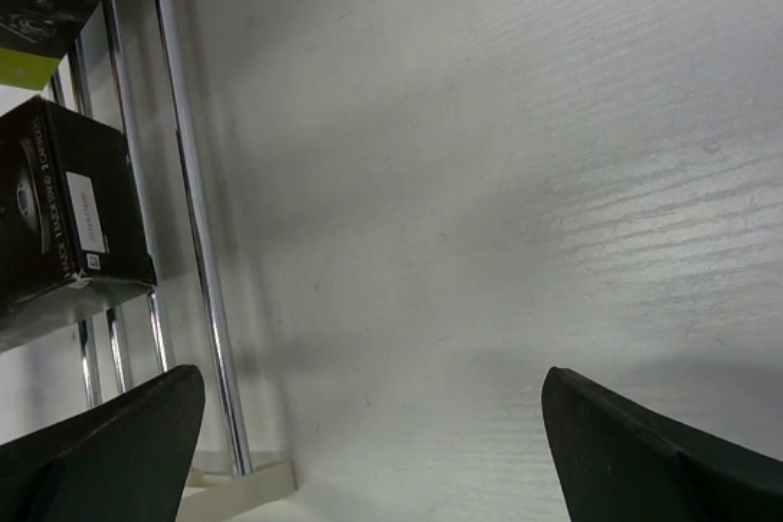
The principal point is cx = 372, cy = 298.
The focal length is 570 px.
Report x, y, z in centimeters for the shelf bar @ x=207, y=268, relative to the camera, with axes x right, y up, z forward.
(-8.1, 1.5, 27.9)

